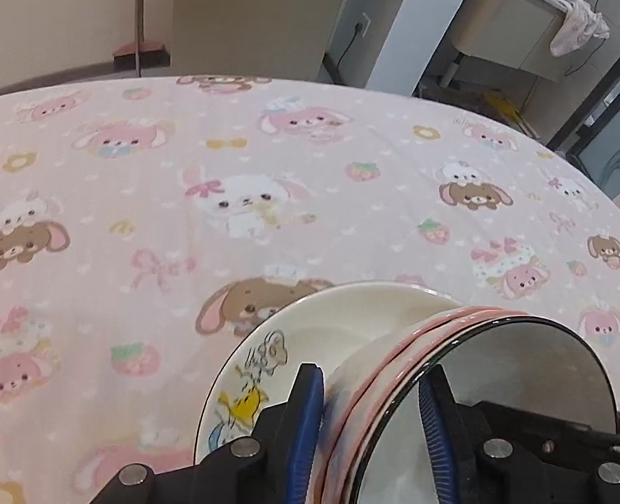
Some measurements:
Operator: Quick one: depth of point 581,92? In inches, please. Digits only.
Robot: 62.0
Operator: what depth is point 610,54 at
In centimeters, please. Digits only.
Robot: 132.7
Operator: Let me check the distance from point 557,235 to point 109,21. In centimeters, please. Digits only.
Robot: 152.8
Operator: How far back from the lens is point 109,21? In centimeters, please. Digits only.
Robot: 109.5
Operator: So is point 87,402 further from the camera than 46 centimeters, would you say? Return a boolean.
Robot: false
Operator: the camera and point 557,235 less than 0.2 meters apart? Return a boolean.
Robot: false
